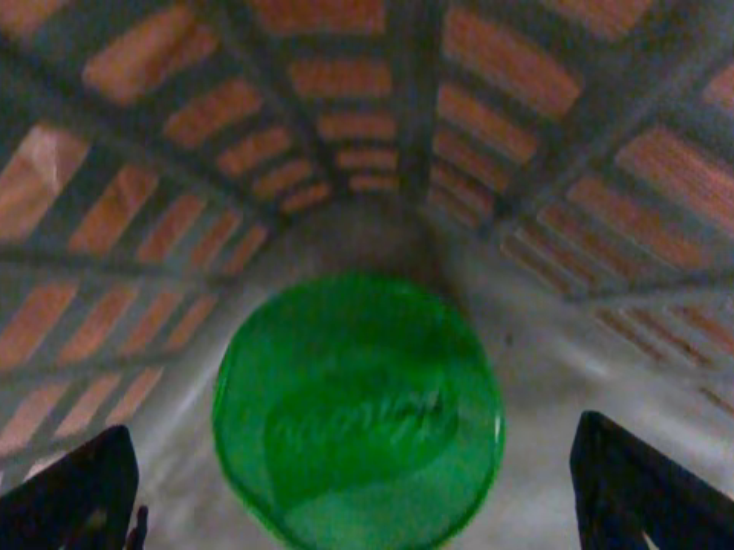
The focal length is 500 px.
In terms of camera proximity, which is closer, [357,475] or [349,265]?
[357,475]

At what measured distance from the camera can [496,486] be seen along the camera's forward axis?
0.19m

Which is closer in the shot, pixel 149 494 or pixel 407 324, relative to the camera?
pixel 407 324

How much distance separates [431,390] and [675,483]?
40 mm

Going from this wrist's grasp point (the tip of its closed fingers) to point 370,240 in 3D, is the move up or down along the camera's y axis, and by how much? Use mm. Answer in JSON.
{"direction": "up", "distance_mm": 48}

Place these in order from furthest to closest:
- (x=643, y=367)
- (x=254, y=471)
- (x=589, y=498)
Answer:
1. (x=643, y=367)
2. (x=254, y=471)
3. (x=589, y=498)

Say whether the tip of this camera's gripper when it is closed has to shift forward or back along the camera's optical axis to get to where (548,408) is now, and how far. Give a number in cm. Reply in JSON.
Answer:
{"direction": "forward", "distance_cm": 8.9}

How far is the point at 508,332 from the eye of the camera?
19.0 centimetres

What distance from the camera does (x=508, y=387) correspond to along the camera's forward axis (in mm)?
188

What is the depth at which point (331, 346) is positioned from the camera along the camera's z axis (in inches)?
3.79

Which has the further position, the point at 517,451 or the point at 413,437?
the point at 517,451

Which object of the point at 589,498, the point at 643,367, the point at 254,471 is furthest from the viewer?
the point at 643,367

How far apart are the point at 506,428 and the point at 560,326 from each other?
0.141ft

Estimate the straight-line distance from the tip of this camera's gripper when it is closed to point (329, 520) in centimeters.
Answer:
1.5

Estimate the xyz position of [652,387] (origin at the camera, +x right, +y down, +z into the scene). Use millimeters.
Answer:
(102, 40, 183)

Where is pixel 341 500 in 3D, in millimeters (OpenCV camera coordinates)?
(-5, 44, 96)

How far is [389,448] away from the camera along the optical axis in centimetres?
9.5

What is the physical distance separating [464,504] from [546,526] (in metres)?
0.11

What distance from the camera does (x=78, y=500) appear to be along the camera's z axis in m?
0.07

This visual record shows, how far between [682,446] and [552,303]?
6.7 cm

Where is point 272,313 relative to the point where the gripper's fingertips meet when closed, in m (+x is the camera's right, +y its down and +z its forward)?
(-0.013, -0.026, 0.004)

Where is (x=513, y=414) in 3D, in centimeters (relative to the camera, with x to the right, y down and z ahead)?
(5.4, 5.2, 18.6)

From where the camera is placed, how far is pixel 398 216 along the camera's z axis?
8.00 inches

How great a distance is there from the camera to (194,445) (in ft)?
0.66

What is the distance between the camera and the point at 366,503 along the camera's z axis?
0.314ft

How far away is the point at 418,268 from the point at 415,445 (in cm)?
11.3
